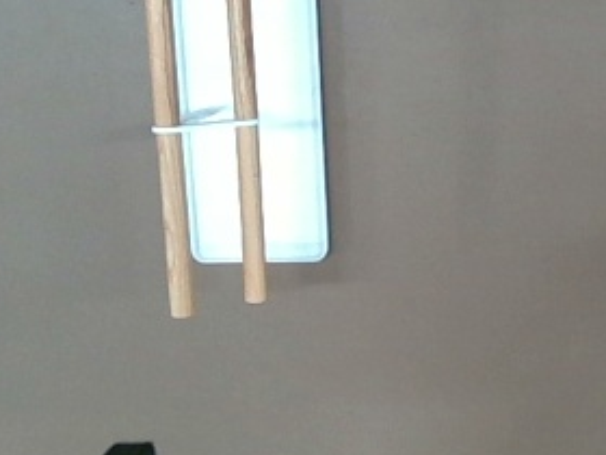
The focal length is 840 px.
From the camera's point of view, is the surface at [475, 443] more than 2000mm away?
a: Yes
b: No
b: No
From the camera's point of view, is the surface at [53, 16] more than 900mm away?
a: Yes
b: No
b: No
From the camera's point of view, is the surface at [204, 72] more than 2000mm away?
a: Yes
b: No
b: No
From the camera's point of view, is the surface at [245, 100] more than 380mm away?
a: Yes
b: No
a: Yes
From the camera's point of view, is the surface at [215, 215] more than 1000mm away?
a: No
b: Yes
a: No
